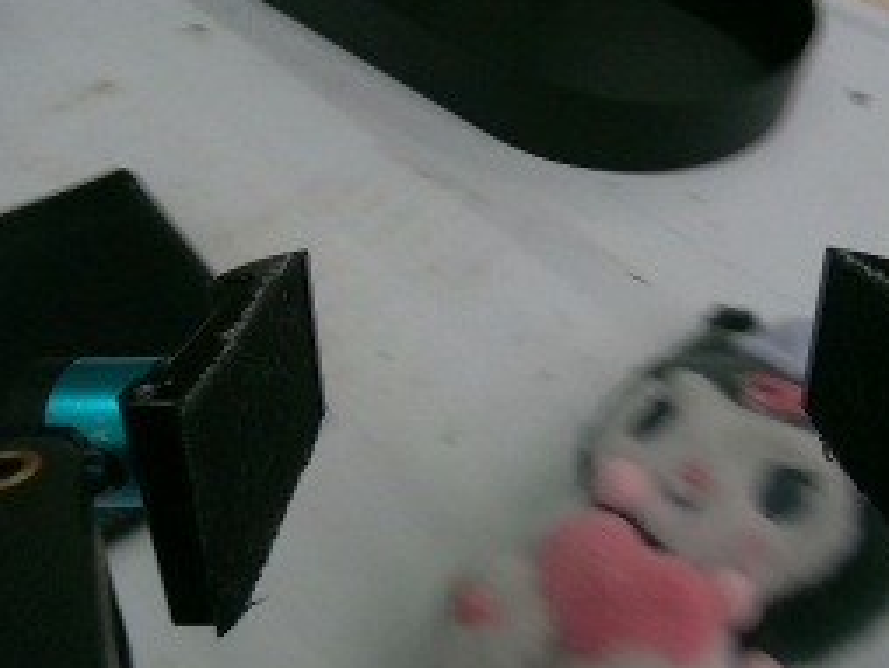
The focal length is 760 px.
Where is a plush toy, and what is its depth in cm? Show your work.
Position in the image: (708, 466)
Edge pixels: (661, 360), (868, 625)
Size in the image = √((868 - 661)² + (625 - 360)²) = 336 px
Physical size ≈ 6.2 cm
Distance from the camera = focal length · physical size / size in the image = 760 · 6.2 / 336 = 14.0 cm
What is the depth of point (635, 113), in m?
0.25
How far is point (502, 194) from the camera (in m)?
0.26
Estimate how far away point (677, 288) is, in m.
0.23
